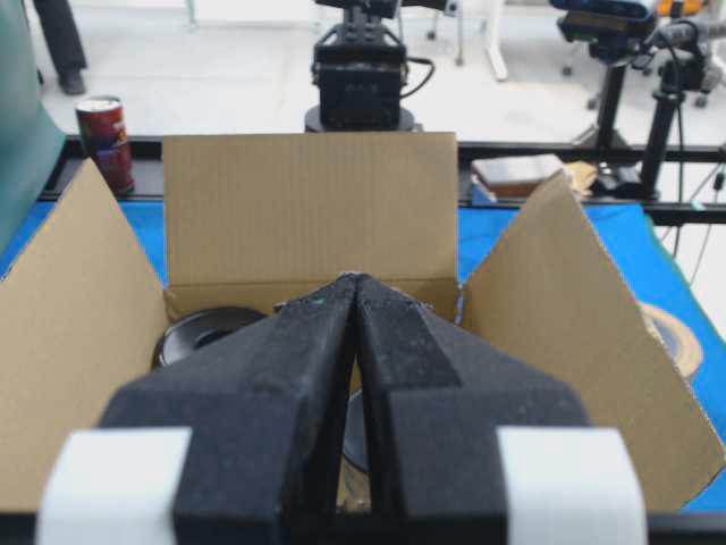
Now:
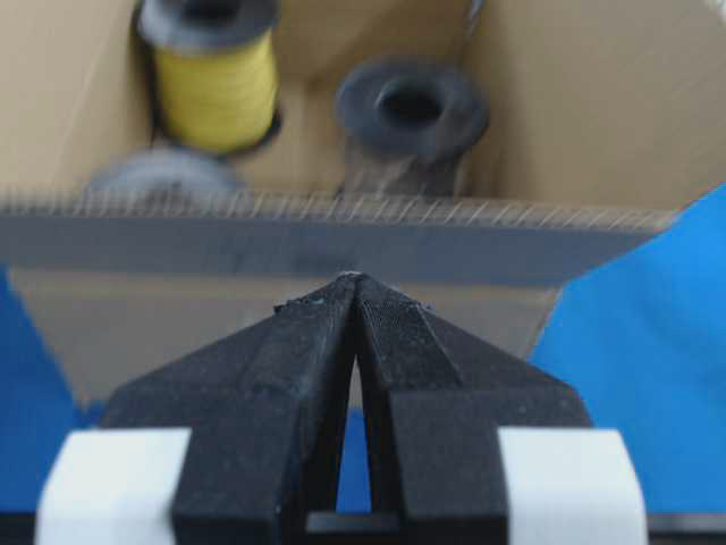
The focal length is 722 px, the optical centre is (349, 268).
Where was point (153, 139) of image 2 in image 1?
hidden
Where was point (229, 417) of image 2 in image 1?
on the gripper
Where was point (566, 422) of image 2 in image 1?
on the gripper
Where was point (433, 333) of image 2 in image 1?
on the gripper
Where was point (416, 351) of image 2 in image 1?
on the gripper
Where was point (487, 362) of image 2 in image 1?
on the gripper
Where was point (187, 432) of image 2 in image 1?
on the gripper
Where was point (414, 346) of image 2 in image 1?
on the gripper
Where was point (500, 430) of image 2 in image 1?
on the gripper
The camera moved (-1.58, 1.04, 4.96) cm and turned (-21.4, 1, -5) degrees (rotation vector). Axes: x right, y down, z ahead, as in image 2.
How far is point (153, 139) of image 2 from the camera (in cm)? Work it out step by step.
In image 1: hidden, so can't triangulate
Estimated depth ≈ 45.6 cm
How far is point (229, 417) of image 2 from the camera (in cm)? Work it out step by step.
In image 1: it moves with the camera, so can't triangulate
Estimated depth ≈ 7.3 cm
